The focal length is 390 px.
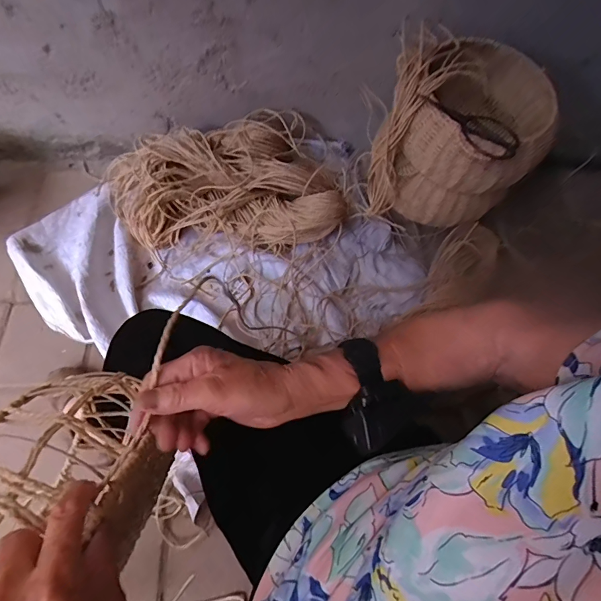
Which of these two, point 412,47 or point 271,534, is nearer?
point 271,534

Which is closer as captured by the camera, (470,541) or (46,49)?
(470,541)

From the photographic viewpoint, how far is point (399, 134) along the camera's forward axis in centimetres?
76.8

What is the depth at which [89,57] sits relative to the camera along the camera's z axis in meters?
0.86

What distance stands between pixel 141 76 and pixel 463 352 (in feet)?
3.09

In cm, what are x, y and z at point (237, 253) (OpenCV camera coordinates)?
(-15.7, -11.7, 99.2)

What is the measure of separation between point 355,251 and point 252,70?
0.50 metres

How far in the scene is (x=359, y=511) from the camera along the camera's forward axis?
28.8 cm

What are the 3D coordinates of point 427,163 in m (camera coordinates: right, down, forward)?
(0.258, -0.276, 0.797)

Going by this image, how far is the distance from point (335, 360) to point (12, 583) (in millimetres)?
248

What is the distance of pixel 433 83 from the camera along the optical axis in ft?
2.33

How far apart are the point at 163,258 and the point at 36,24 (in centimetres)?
52.6

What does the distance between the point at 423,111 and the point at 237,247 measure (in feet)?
1.70

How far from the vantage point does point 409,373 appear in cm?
34.3

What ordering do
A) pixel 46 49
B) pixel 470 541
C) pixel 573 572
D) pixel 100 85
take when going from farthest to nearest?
pixel 100 85, pixel 46 49, pixel 470 541, pixel 573 572

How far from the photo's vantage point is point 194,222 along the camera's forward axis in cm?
99.9

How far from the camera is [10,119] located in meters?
1.00

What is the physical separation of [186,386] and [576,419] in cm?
25.5

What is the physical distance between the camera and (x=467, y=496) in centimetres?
22.3

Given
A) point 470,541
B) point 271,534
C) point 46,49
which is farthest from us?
point 46,49

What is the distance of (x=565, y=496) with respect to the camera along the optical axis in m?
0.20

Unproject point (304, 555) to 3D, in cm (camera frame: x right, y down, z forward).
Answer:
(0.3, 18.5, 28.5)

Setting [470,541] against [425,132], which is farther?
[425,132]
